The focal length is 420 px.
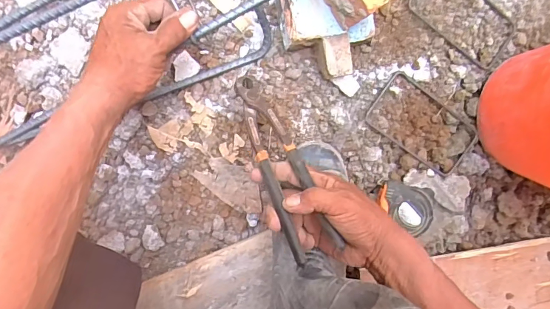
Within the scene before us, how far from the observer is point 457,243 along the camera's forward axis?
0.610 meters

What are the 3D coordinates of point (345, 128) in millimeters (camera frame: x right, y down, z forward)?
(92, -33, 540)

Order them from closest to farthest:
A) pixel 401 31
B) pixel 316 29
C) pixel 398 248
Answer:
pixel 398 248 → pixel 316 29 → pixel 401 31

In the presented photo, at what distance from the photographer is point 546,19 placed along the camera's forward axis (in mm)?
595

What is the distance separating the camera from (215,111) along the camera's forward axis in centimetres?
53.9

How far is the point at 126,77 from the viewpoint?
0.370 m

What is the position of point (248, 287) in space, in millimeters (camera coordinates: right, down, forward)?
(-35, 179, 558)

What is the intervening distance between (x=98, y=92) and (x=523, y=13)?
21.99 inches

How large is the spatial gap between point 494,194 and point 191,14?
0.476 m

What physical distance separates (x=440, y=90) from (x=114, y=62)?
1.323ft

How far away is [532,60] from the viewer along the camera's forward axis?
0.497 metres

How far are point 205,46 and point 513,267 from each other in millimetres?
546

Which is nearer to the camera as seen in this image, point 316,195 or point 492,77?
point 316,195

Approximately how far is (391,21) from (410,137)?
0.155 metres

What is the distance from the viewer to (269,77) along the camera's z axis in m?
0.544

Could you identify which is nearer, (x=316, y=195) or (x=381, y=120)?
(x=316, y=195)

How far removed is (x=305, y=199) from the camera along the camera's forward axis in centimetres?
41.1

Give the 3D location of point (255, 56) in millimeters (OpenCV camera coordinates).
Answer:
(-25, -124, 527)

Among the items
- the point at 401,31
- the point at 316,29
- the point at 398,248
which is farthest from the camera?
the point at 401,31

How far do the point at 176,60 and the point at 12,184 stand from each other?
28.8cm

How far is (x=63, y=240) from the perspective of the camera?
0.968ft

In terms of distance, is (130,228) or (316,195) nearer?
(316,195)

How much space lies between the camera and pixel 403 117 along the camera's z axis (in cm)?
55.6
